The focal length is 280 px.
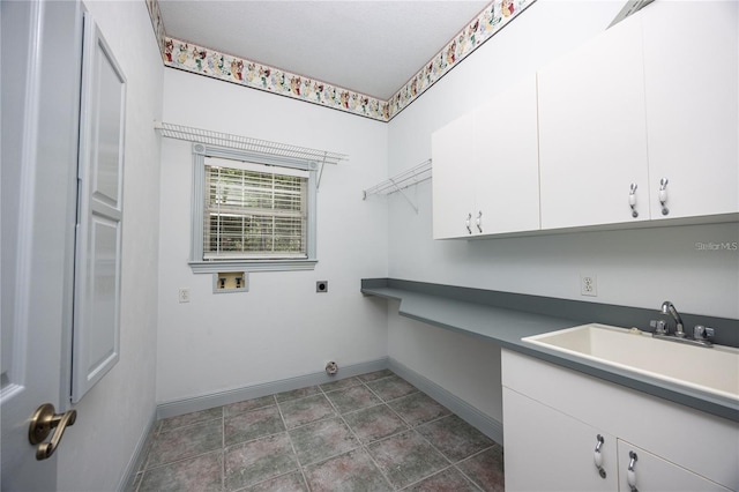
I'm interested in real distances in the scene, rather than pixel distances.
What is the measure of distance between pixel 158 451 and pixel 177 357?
24.3 inches

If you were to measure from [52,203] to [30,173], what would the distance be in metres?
0.09

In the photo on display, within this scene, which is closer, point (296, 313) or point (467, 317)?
point (467, 317)

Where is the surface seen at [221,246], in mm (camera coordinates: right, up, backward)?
(-1267, -5, -2422)

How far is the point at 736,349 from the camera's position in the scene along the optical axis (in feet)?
3.26

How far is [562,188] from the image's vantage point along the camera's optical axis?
1276mm

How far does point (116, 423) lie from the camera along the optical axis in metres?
1.33

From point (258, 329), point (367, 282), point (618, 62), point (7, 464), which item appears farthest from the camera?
point (367, 282)

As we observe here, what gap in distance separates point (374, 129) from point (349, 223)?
1.10 meters

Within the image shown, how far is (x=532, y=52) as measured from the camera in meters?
1.73

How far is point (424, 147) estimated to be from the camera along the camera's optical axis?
105 inches

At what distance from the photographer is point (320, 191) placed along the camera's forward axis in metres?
2.82

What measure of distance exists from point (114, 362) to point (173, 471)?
38.3 inches

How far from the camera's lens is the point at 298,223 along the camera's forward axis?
2758 millimetres

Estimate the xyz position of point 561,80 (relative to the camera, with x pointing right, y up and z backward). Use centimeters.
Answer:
(86, 74, -128)

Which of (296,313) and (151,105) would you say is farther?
(296,313)

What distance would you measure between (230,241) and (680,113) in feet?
8.97

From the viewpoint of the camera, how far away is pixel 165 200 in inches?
87.0

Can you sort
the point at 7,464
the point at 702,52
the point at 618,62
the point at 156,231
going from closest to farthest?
the point at 7,464 → the point at 702,52 → the point at 618,62 → the point at 156,231

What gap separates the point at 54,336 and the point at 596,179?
1801mm

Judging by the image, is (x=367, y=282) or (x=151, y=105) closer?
(x=151, y=105)

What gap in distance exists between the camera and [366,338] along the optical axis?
3.01 meters

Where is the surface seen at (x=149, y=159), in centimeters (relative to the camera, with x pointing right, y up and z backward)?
(-143, 56, -185)
